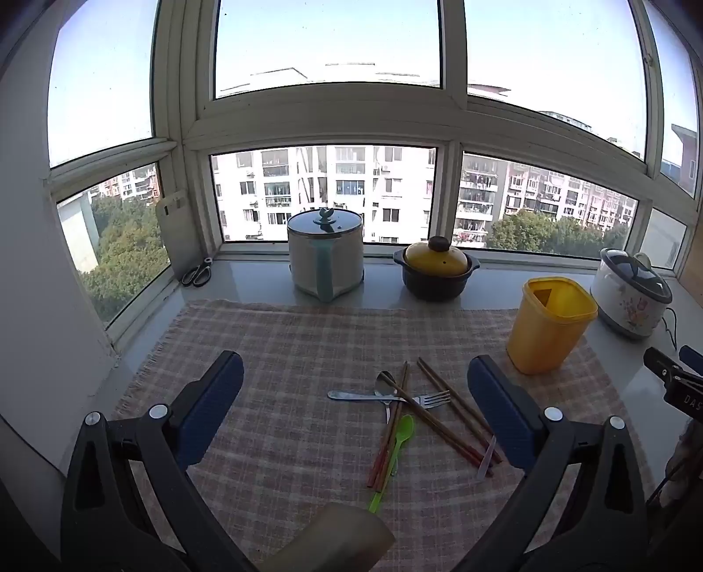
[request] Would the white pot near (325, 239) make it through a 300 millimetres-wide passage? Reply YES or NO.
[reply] YES
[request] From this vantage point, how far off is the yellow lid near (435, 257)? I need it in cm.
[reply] About 55.3 centimetres.
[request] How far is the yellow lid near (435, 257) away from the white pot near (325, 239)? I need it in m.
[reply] About 0.231 metres apart.
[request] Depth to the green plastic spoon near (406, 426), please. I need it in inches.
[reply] 12.9 inches.
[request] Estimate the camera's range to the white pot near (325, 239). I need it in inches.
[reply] Roughly 20.4 inches from the viewpoint.
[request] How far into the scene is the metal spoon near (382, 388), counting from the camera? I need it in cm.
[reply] The metal spoon near (382, 388) sits about 39.0 centimetres away.
